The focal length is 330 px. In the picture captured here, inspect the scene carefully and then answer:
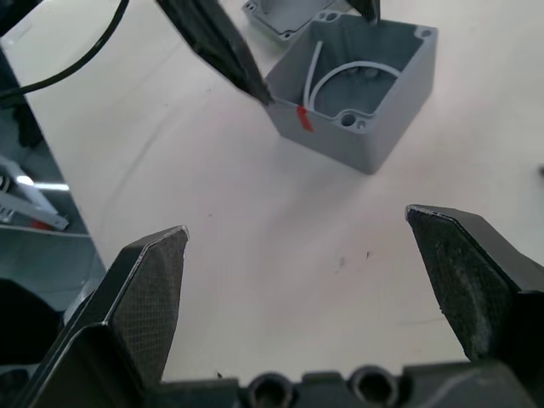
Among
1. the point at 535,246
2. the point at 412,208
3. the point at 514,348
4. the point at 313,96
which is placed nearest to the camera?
the point at 514,348

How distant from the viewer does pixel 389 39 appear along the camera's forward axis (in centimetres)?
19.4

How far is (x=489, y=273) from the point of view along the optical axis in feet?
0.212

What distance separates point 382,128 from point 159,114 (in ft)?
0.678

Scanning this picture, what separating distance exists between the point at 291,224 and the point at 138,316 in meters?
0.139

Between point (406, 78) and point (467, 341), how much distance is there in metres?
0.138

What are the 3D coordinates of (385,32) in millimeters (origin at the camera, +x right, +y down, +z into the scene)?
(66, -102, 192)

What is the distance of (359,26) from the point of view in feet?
0.654

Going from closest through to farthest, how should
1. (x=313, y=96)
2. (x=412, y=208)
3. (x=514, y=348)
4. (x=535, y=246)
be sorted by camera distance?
(x=514, y=348) → (x=412, y=208) → (x=535, y=246) → (x=313, y=96)

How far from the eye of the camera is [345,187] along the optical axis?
0.203m

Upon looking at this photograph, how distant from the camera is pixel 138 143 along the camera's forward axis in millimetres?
288

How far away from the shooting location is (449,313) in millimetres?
81

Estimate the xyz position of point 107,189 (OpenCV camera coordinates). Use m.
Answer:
(-0.139, -0.013, 0.273)

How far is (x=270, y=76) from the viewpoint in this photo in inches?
8.17

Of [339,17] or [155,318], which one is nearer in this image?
[155,318]

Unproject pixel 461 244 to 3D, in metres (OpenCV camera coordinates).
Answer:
(0.043, 0.009, 0.074)

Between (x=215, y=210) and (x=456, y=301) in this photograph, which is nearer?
(x=456, y=301)

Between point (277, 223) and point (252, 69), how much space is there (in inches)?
3.62

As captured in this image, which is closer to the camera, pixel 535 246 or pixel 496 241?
pixel 496 241

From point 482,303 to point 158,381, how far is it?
71 millimetres

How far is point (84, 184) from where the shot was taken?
0.286 meters

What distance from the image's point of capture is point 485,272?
66 mm

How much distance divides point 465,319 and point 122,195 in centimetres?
25.5
